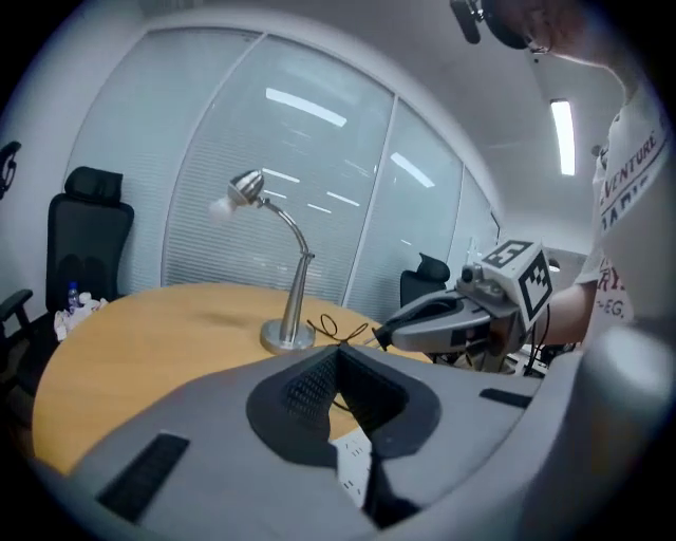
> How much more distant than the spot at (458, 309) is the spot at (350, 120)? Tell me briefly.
67.0 centimeters, approximately.
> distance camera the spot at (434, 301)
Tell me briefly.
18.3 centimeters from the camera.
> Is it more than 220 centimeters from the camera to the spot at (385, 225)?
no
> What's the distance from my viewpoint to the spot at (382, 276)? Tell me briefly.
Maybe 115.9 centimeters.
